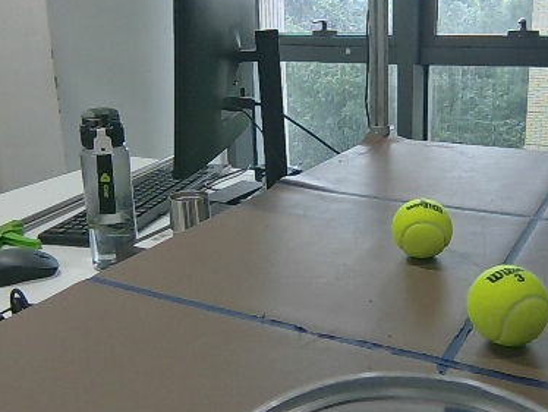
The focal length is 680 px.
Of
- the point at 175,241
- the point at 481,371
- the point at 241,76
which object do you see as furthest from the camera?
the point at 241,76

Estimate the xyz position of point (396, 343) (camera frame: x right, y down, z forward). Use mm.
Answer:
(107, 120, 594)

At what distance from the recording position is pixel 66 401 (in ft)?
1.771

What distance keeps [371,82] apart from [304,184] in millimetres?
382

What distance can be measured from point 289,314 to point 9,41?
2.160 metres

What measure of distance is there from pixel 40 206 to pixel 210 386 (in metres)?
0.986

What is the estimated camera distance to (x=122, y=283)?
0.751 metres

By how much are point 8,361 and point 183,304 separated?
0.167m

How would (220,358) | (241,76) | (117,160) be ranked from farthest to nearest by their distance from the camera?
(241,76) > (117,160) > (220,358)

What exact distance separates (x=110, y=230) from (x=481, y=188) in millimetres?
568

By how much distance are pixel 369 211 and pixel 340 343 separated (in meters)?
0.377

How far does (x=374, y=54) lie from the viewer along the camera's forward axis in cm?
136.7

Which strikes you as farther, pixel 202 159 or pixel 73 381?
pixel 202 159

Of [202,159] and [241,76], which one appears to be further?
[241,76]

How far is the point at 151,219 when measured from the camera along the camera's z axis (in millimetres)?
1302

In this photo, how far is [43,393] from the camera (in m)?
0.551

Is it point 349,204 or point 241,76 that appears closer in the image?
point 349,204

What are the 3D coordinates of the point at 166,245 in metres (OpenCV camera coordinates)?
(-0.133, 0.049, 0.861)

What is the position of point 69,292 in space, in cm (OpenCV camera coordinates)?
(-21.3, 9.0, 73.5)

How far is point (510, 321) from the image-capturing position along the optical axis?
0.546 metres

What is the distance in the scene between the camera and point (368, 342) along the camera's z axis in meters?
0.597

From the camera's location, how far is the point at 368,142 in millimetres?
1384

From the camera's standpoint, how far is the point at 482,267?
74.1 centimetres
